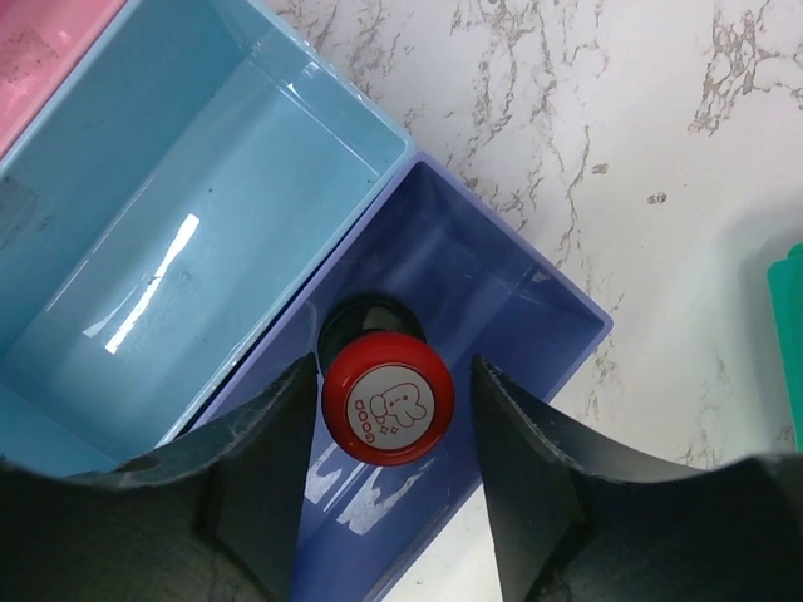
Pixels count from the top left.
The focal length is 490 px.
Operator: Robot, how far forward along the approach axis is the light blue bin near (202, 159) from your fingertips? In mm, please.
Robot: about 81mm
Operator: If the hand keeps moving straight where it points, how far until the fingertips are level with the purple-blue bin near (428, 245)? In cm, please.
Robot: about 6.5cm
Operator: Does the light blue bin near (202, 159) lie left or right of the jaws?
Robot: left
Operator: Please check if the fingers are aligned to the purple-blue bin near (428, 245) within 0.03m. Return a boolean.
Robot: true
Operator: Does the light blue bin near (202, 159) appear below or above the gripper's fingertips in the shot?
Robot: above
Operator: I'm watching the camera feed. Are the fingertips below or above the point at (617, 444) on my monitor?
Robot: above
